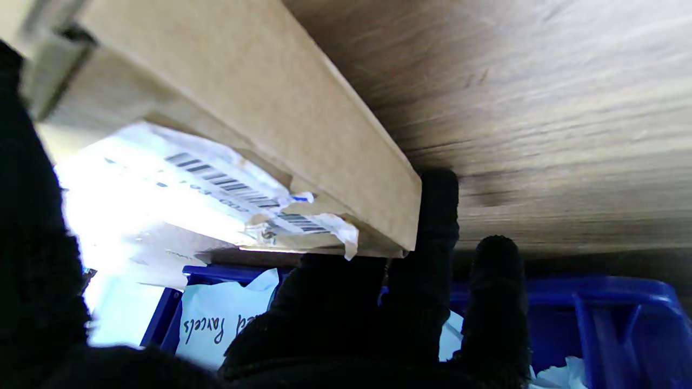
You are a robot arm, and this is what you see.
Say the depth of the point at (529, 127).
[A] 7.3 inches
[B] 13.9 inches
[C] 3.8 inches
[C]
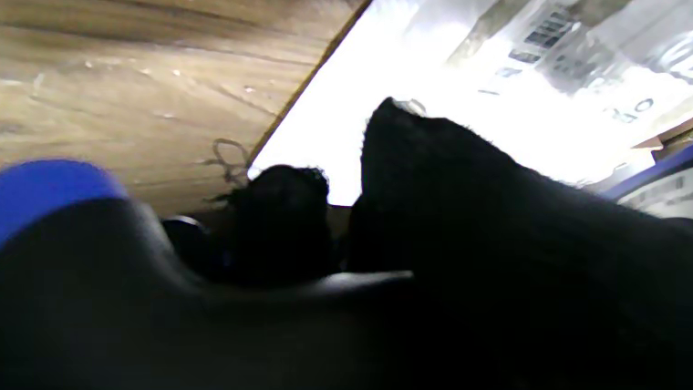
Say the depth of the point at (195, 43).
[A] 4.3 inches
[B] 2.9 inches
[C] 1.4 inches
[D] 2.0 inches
[A]
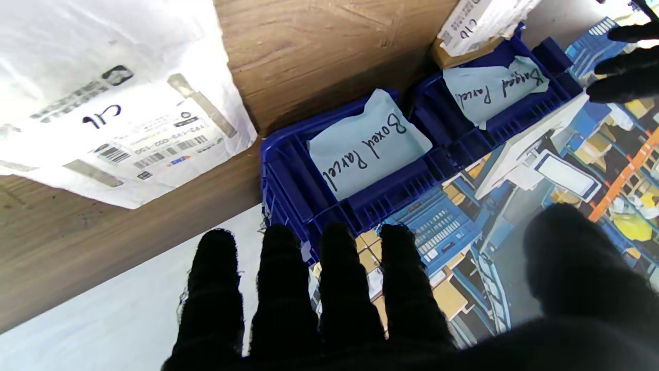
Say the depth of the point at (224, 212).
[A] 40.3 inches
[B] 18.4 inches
[B]
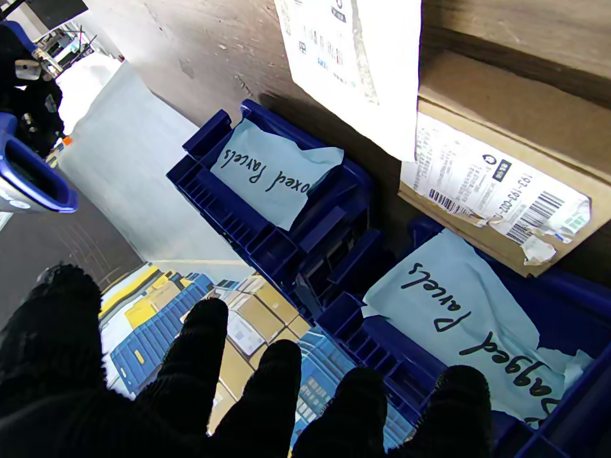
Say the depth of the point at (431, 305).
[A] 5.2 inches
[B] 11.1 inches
[B]
